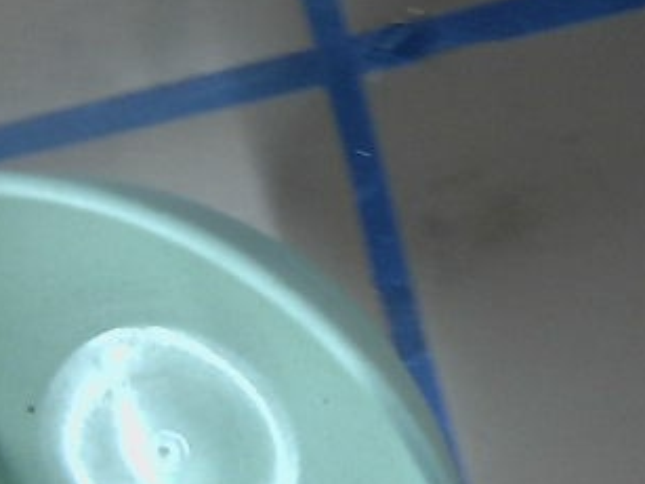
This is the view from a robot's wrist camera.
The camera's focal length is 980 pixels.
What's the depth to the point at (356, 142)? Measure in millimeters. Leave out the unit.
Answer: 268
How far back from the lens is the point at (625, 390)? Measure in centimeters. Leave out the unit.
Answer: 26.7
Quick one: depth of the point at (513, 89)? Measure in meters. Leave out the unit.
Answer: 0.253
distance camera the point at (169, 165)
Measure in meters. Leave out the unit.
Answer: 0.284
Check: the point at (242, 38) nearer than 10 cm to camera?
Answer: No.
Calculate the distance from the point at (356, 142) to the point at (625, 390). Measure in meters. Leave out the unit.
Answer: 0.102
